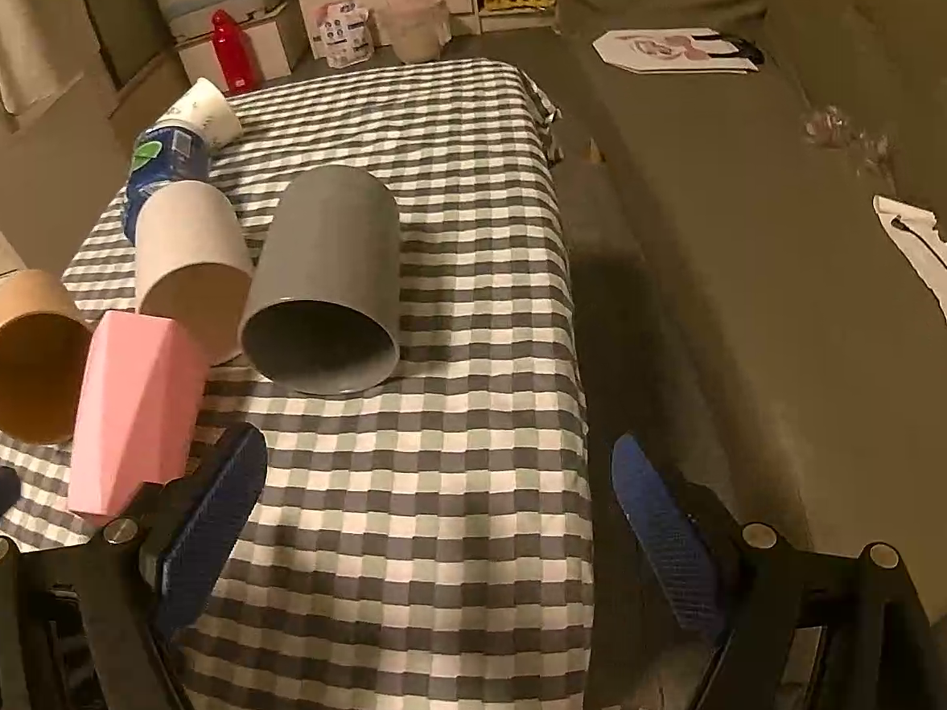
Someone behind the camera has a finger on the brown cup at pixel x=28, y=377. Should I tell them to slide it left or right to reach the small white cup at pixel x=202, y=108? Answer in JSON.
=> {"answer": "right"}
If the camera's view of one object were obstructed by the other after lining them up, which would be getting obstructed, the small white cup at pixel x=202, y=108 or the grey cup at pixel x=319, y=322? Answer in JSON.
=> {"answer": "the small white cup"}
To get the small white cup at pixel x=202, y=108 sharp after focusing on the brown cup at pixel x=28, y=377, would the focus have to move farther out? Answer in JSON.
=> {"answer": "yes"}
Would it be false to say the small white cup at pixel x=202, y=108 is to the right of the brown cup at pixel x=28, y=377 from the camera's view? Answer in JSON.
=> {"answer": "no"}
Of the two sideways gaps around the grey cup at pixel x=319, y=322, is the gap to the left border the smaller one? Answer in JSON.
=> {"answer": "yes"}
